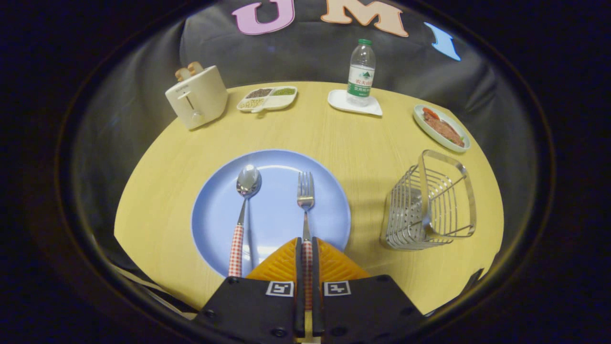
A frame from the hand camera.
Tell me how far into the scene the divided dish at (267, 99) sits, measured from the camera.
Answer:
14.6 inches.
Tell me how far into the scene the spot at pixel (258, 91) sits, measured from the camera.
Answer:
16.3 inches.
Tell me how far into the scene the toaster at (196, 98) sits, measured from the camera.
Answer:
10.2 inches.
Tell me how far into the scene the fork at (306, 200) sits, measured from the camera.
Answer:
8.1 inches.
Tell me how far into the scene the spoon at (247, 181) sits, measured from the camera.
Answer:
8.8 inches.
